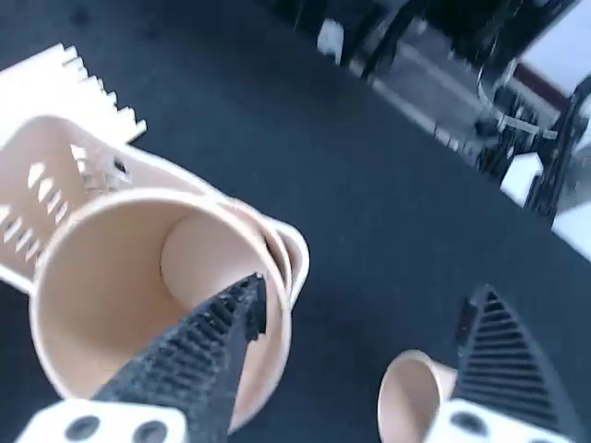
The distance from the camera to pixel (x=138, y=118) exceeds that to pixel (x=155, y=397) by 30.2 centimetres.
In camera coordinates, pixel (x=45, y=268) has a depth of 15.0 centimetres.
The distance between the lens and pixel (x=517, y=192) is 126.0 centimetres.
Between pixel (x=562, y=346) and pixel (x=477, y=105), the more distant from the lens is pixel (x=477, y=105).
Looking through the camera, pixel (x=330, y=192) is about 41.7 centimetres away.
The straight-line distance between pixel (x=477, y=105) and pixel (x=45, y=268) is 167.0 centimetres.
